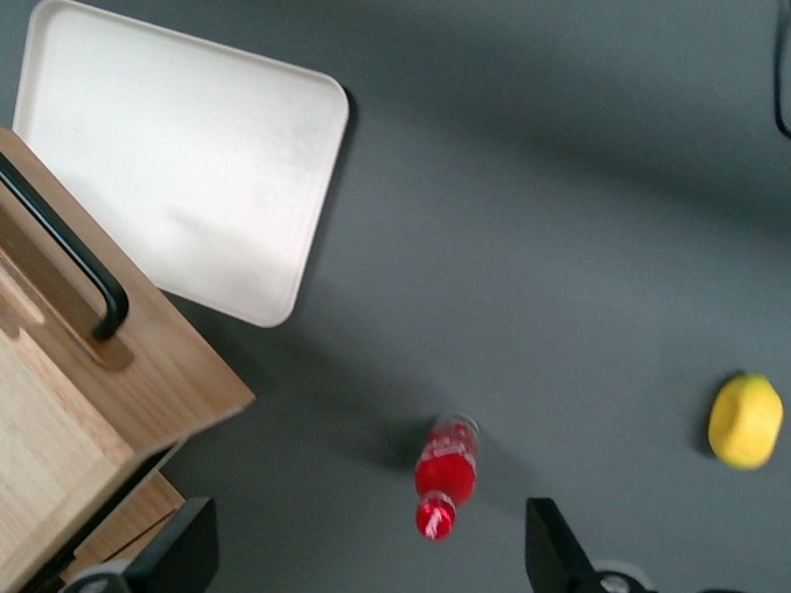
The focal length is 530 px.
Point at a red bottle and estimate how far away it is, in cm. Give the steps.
Position in the image: (448, 461)
Opposite edges: (415, 476), (475, 479)
Span in pixels = sqrt((475 - 415)^2 + (479 - 476)^2) = 60 px
Actual span ≈ 5.1 cm
Depth = focal length * actual span / span in pixels = 530 * 5.1 / 60 = 45.0 cm
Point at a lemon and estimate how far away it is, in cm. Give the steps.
Position in the image: (749, 409)
Opposite edges: (732, 465), (759, 374)
Span in pixels = sqrt((759 - 732)^2 + (465 - 374)^2) = 95 px
Actual span ≈ 8.6 cm
Depth = focal length * actual span / span in pixels = 530 * 8.6 / 95 = 48.0 cm
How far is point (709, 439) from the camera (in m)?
0.499
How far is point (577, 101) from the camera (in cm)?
49.9
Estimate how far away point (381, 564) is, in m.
0.600
